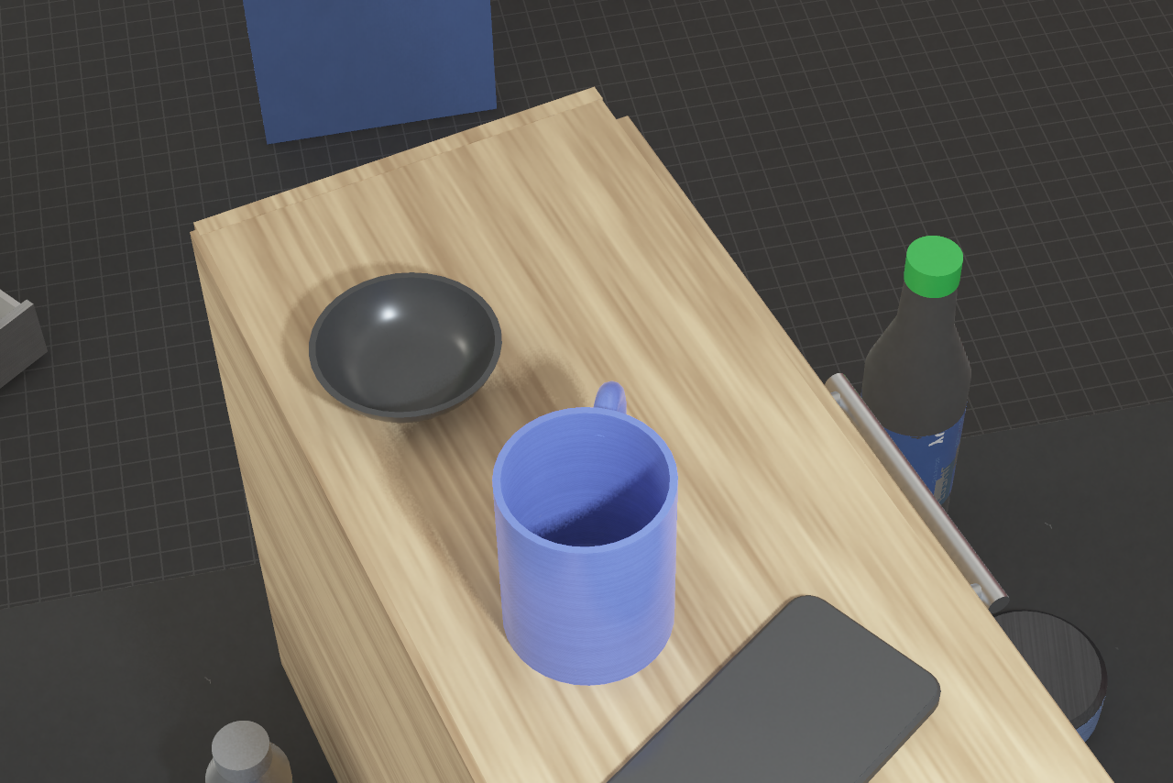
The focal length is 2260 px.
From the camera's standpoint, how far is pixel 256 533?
1.21m

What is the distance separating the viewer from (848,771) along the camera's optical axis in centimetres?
84.6

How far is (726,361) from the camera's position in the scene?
38.95 inches

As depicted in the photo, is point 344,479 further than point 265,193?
No

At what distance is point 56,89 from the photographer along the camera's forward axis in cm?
304.1

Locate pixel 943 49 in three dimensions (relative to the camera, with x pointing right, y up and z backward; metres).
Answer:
(0.484, 0.464, -3.067)

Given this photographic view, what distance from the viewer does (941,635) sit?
0.90 meters

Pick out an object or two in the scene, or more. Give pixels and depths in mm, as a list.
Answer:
- bottle [924, 367]: 1243 mm
- bowl [405, 347]: 992 mm

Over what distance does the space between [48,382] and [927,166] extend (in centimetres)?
114.1

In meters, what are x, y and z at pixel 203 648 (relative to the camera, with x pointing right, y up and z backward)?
(-0.225, -0.151, -1.327)

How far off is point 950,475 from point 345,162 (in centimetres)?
173.7

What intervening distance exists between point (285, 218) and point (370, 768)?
27.7cm

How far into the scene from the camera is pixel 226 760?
116.6 centimetres

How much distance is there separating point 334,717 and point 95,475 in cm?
149.8

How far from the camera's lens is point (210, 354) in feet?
8.96

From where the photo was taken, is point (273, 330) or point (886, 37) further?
point (886, 37)

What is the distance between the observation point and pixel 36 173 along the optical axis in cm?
293.7

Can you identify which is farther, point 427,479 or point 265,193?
point 265,193
